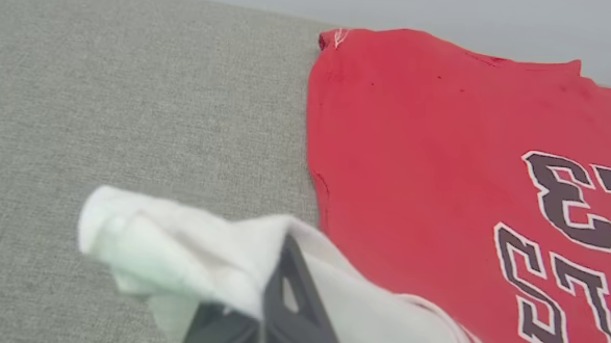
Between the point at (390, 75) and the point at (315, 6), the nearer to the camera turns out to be the point at (390, 75).
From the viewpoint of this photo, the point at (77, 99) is 11.2 inches away.
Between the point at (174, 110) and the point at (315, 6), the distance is 14.6 inches.
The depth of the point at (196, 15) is 16.0 inches.
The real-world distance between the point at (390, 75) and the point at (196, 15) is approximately 6.3 inches.
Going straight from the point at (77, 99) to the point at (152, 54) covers 2.8 inches.
